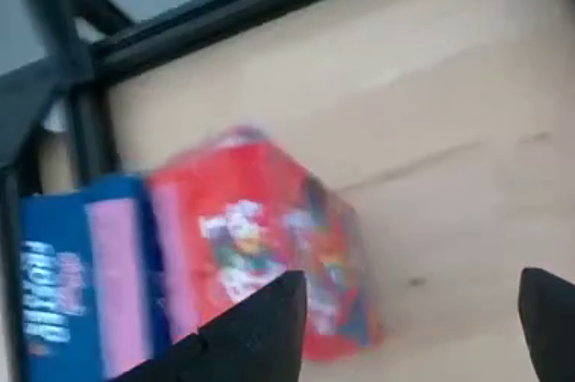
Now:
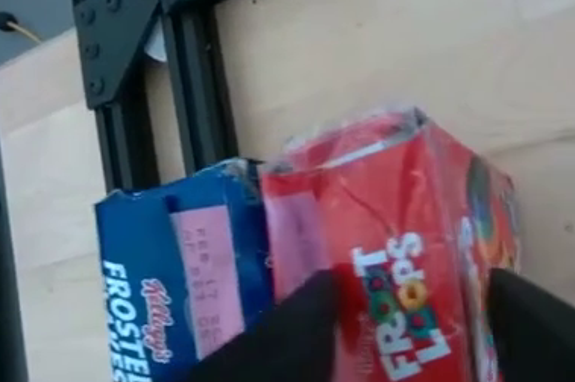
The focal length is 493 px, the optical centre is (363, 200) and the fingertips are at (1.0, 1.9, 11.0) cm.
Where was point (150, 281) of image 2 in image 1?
[65, 254]
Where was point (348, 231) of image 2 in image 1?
[207, 204]
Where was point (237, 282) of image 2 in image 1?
[134, 250]
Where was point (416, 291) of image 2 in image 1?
[251, 238]
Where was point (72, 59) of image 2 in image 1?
out of view
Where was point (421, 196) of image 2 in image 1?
[255, 178]
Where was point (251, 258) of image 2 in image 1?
[142, 236]
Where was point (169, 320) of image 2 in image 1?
[79, 282]
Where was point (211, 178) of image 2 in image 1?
[116, 179]
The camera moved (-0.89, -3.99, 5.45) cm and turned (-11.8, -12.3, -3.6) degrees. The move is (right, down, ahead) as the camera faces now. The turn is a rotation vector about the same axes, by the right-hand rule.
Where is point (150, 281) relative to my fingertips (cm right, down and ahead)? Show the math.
In image 1: (65, 254)
Lens distortion: small
Corrected for the turn = (65, 254) rotated by (11.8, 12.3, 3.6) degrees = (195, 138)
Parallax in y = 138 - 281 = -143 px
Pixels from centre = 138 - 200 = -62 px
Depth = (focal length × move down - pixels from centre × move ahead) / parallax = (493 × (-3.99) - (-62) × 5.45) / (-143) = (-1967.07 - (-337.9)) / (-143) = -1629.17 / (-143) = 11.4 cm
Right of the camera = (x - centre x) × depth / focal length = (150 - 363) × 11.4 / 493 = -4.9 cm
Down from the camera = (y - centre y) × depth / focal length = (281 - 200) × 11.4 / 493 = 1.9 cm
From the fingertips = (right, down, depth) - fingertips = (-4.9, 1.9, 11.4) - (1.0, 1.9, 11.0) = (-5.9, 0.0, 0.4) cm
Would the fingertips close on that exact spot? no
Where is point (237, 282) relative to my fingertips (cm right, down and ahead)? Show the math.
In image 1: (134, 250)
Lens distortion: small
Corrected for the turn = (134, 250) rotated by (11.8, 12.3, 3.6) degrees = (253, 138)
Parallax in y = 138 - 282 = -144 px
Pixels from centre = 138 - 200 = -62 px
Depth = (focal length × move down - pixels from centre × move ahead) / parallax = (493 × (-3.99) - (-62) × 5.45) / (-144) = (-1967.07 - (-337.9)) / (-144) = -1629.17 / (-144) = 11.3 cm
Right of the camera = (x - centre x) × depth / focal length = (237 - 363) × 11.3 / 493 = -2.9 cm
Down from the camera = (y - centre y) × depth / focal length = (282 - 200) × 11.3 / 493 = 1.9 cm
From the fingertips = (right, down, depth) - fingertips = (-2.9, 1.9, 11.3) - (1.0, 1.9, 11.0) = (-3.9, 0.0, 0.3) cm
Would the fingertips close on that exact spot? maybe
